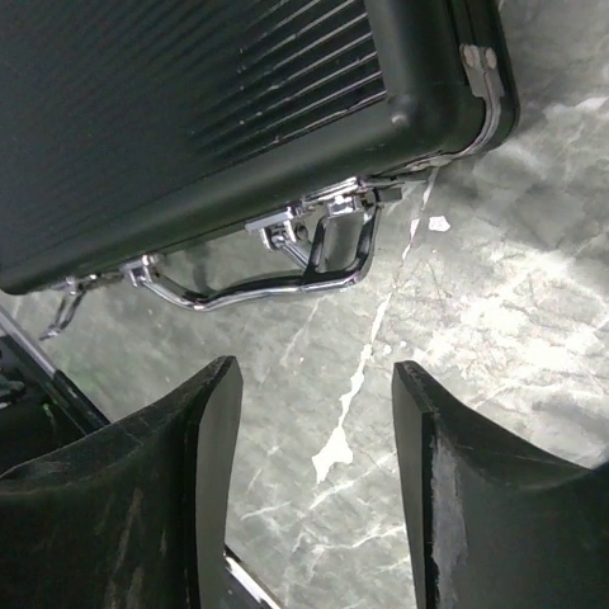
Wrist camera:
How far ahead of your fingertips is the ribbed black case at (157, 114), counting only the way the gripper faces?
approx. 4 inches
